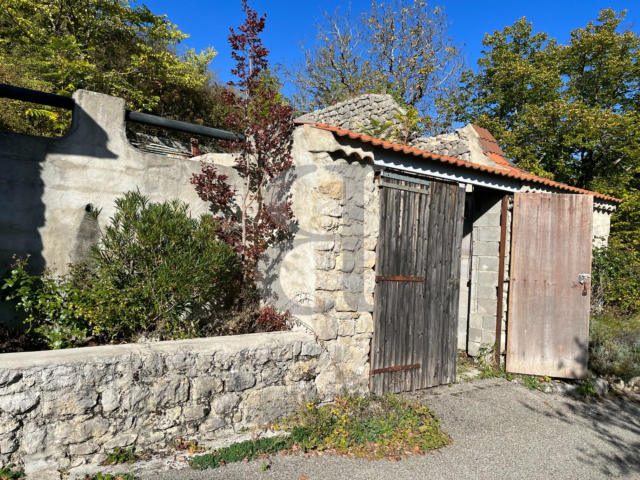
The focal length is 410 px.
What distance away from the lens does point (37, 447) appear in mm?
2848

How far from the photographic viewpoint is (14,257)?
380cm

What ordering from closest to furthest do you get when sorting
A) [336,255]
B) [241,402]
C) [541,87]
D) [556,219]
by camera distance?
1. [241,402]
2. [336,255]
3. [556,219]
4. [541,87]

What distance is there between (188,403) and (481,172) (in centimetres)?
476

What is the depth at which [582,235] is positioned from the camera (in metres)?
5.98

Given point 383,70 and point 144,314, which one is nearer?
point 144,314

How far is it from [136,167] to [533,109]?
15.7 meters

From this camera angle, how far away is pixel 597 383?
583 cm

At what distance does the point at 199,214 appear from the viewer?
486 centimetres

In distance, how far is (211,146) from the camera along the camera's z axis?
13.1 m

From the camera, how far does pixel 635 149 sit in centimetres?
1395

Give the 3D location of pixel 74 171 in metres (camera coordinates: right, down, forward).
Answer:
(-2.43, -0.68, 4.11)

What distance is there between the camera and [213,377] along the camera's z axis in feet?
11.6

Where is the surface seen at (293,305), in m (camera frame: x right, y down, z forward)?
(-0.29, 0.72, 4.53)

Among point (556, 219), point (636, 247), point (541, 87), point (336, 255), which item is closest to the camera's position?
point (336, 255)

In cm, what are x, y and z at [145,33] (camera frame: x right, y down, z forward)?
(-614, -727, 1457)

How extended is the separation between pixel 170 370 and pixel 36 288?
1.64 metres

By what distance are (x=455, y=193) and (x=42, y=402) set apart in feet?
16.0

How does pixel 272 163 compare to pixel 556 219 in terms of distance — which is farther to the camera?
pixel 556 219

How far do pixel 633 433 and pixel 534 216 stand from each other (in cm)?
297

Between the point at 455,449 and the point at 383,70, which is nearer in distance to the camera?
the point at 455,449

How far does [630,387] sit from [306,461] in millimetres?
5467

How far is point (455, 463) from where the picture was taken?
3.63 metres
